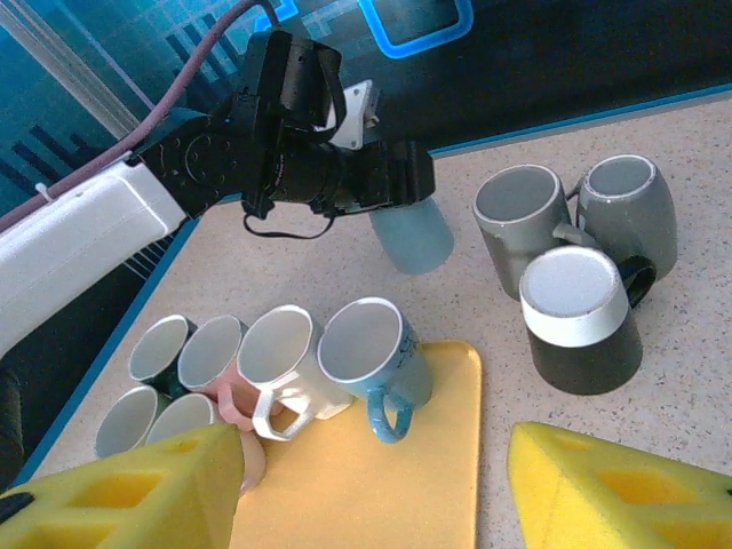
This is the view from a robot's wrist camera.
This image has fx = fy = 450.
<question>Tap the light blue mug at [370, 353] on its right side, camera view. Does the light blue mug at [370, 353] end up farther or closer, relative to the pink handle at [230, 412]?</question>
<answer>closer</answer>
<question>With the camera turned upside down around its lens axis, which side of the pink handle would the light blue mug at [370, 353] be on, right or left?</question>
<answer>left</answer>
